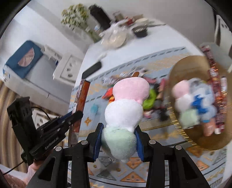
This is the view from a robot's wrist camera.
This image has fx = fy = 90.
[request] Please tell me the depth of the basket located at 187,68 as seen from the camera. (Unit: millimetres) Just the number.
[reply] 197
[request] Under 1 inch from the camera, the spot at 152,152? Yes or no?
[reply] no
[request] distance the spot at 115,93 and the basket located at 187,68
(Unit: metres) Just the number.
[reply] 0.249
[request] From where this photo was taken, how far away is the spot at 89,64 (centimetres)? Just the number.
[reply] 59.5
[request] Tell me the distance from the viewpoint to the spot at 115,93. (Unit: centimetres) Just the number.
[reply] 11.9
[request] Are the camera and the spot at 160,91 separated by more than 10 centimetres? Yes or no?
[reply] yes
